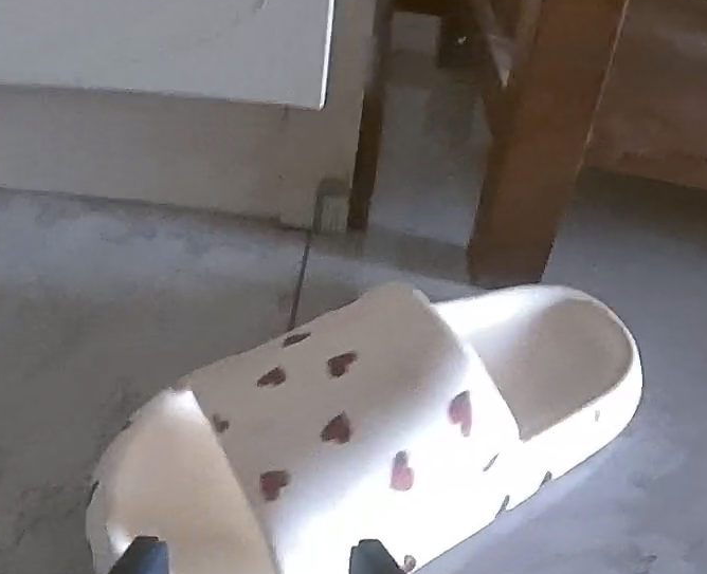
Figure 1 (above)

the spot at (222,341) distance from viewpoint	13.8 inches
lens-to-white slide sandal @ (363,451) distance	9.4 inches
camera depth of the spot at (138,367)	13.2 inches
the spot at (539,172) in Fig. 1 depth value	14.0 inches
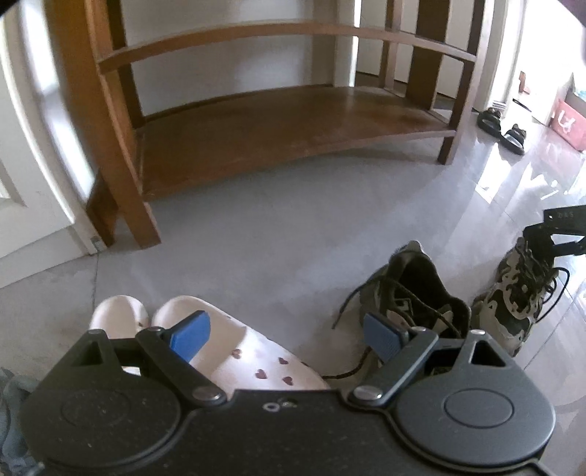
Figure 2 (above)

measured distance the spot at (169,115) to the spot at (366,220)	18.9 inches
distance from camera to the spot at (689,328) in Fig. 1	15.8 inches
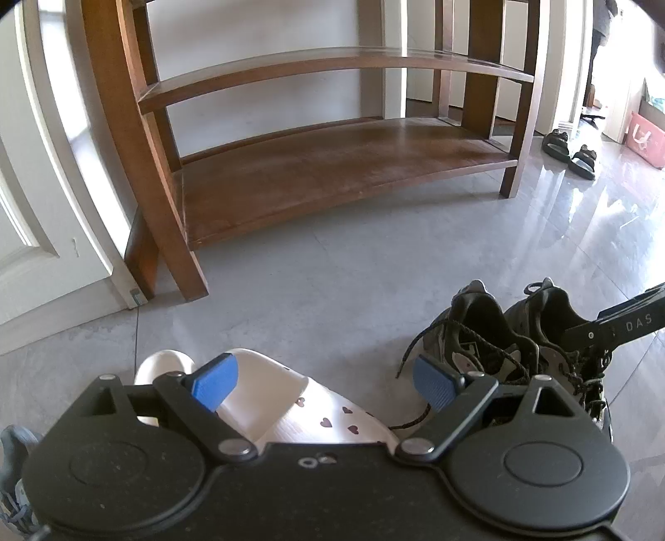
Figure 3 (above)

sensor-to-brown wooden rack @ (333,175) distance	17.6 inches
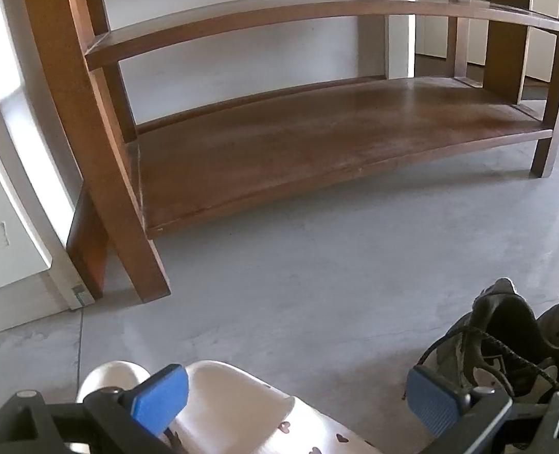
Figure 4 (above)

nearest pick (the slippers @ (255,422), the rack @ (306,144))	the slippers
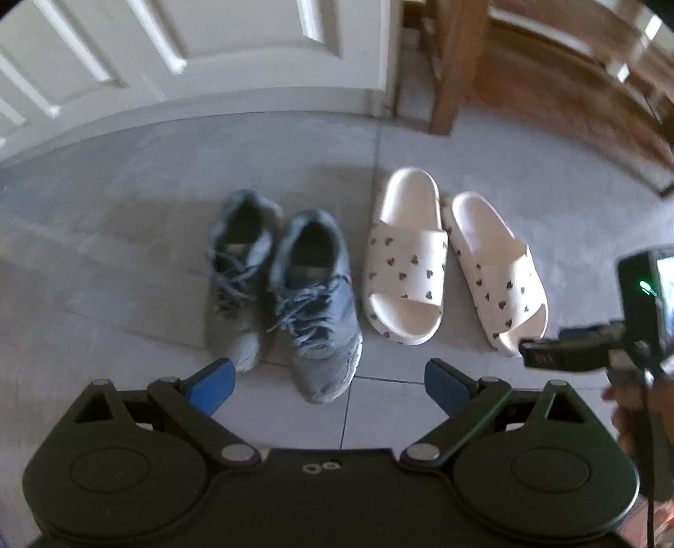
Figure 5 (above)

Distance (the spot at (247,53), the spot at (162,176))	11.1 inches
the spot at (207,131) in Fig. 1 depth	15.4 inches
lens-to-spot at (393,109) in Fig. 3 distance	27.5 inches
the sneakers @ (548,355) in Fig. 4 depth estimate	8.9 inches
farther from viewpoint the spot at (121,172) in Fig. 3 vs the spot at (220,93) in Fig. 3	the spot at (220,93) in Fig. 3
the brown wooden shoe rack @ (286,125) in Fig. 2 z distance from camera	16.9 inches
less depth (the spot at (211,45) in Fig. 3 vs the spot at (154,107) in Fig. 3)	the spot at (154,107) in Fig. 3
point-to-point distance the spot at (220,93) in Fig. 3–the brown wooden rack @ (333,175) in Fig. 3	14.1 inches
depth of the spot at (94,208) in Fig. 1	16.3 inches
